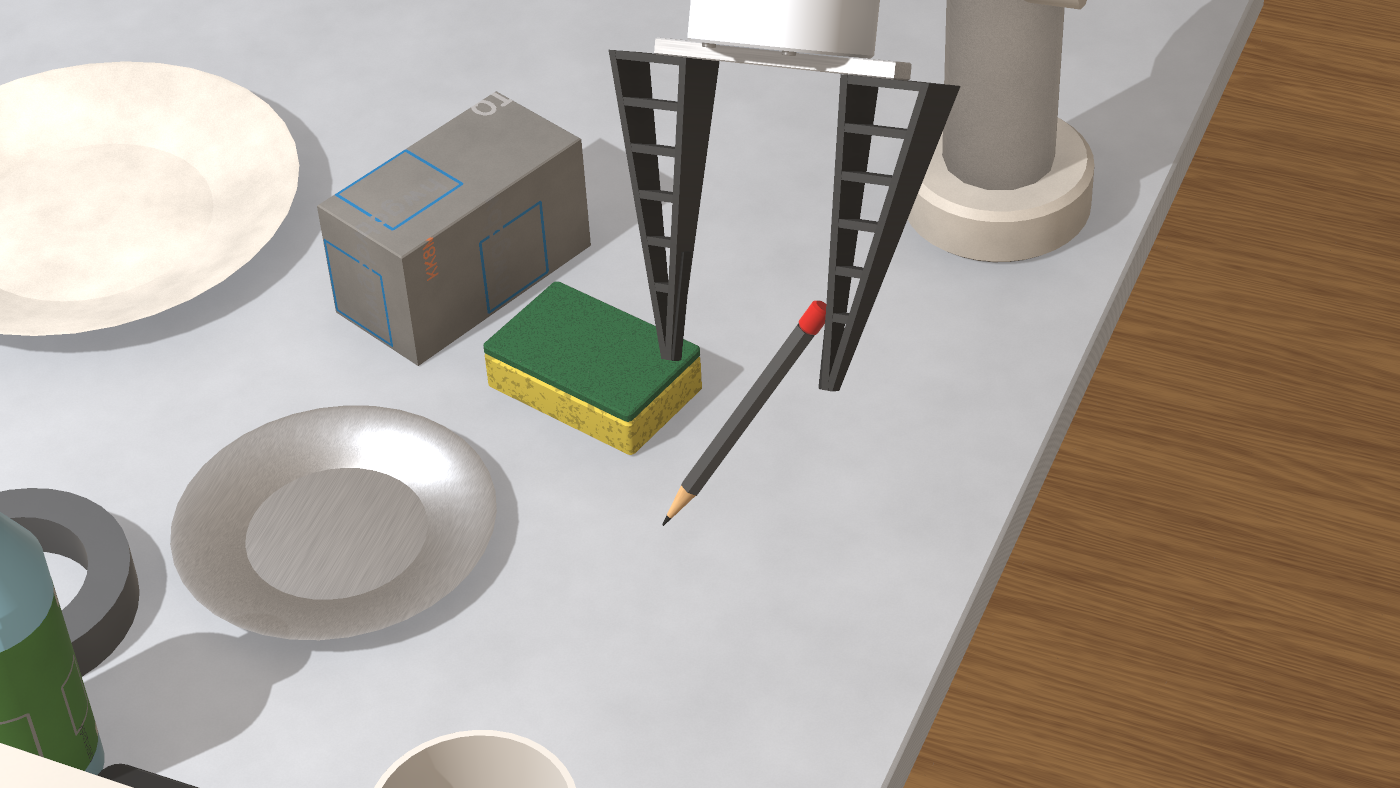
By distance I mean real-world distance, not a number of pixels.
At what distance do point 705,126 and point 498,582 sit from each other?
0.377 metres

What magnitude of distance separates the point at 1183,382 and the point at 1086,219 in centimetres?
120.7

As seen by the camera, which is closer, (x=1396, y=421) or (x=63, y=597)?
(x=63, y=597)

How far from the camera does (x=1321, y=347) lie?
8.637 ft

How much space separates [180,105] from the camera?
1.523m

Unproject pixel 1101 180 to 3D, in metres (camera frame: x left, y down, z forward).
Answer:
(-0.221, -0.118, 1.463)

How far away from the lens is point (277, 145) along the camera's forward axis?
1.481 metres

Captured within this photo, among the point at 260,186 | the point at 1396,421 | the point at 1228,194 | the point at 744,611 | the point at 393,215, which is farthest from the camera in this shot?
the point at 1228,194

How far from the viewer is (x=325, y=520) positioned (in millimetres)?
1291

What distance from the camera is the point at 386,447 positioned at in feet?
4.323

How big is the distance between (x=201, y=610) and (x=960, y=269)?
17.30 inches

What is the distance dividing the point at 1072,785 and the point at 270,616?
3.804ft

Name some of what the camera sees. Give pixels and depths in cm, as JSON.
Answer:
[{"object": "pencil", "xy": [750, 406], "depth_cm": 93.2}, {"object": "sponge", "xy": [591, 367], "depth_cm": 132.5}]

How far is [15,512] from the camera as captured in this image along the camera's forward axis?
127.5 cm

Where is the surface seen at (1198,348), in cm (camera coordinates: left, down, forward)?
(-49.5, -4.5, 263.9)

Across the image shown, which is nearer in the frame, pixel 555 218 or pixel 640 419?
pixel 640 419

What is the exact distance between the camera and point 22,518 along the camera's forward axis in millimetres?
1273

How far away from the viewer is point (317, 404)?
4.453 ft
